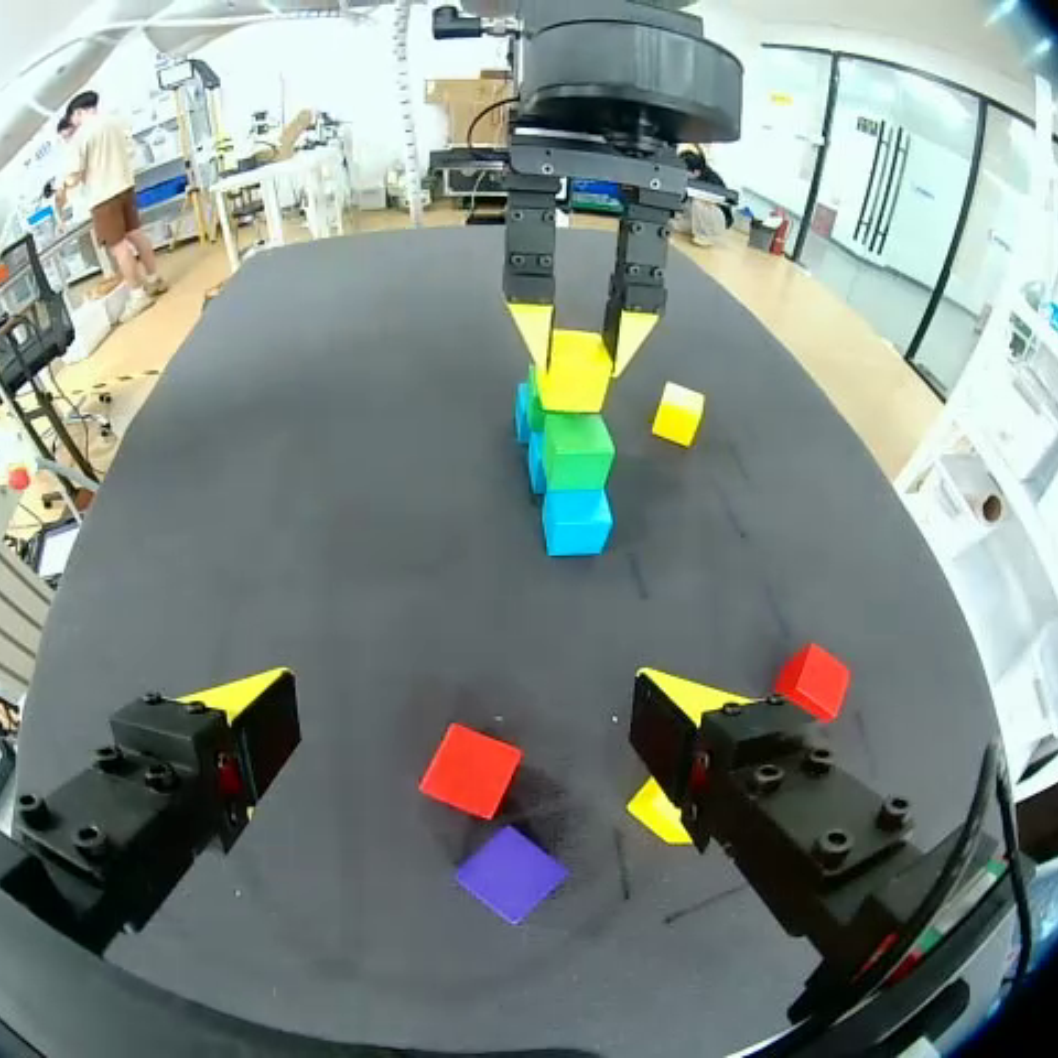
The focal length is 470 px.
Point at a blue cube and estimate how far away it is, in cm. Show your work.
Pixel: (578, 519)
Opposite edges: (575, 492), (580, 554)
Span in pixels = sqrt((580 - 575)**2 + (554 - 492)**2) = 62 px
True span ~ 3.4 cm
Depth = focal length * true span / span in pixels = 470 * 3.4 / 62 = 25.8 cm
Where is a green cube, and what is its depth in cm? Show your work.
Pixel: (578, 439)
Opposite edges: (579, 415), (579, 490)
Span in pixels = 490 - 415 = 75 px
True span ~ 3.9 cm
Depth = focal length * true span / span in pixels = 470 * 3.9 / 75 = 24.4 cm
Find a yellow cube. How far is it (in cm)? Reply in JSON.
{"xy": [679, 408], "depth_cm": 29.9}
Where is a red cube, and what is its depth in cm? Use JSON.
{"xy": [470, 772], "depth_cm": 15.7}
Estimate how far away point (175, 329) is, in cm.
206.0
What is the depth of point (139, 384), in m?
1.72
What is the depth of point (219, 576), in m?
0.24
